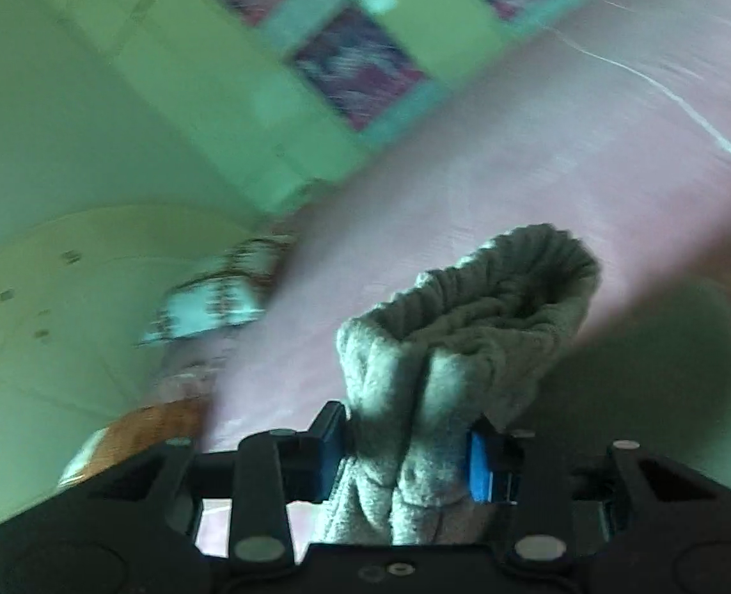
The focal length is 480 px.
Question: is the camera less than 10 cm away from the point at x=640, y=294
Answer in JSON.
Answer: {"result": false}

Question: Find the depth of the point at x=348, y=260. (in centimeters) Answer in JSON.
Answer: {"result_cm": 82.3}

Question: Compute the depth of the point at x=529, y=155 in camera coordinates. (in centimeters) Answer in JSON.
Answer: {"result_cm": 57.7}

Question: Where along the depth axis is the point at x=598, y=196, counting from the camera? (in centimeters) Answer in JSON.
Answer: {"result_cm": 40.8}

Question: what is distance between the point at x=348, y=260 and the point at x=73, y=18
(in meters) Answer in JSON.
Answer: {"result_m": 2.063}

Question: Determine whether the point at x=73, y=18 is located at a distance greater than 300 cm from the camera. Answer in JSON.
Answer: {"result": false}

